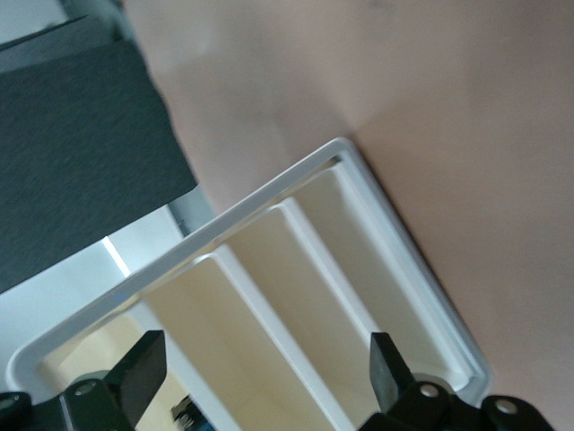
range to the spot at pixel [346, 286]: 28.9 cm
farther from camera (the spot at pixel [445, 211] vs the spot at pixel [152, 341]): the spot at pixel [445, 211]
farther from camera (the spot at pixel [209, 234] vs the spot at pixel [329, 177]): the spot at pixel [329, 177]
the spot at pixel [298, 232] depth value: 28.2 cm
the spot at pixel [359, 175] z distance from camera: 31.3 cm
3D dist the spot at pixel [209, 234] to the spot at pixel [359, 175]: 14.6 cm
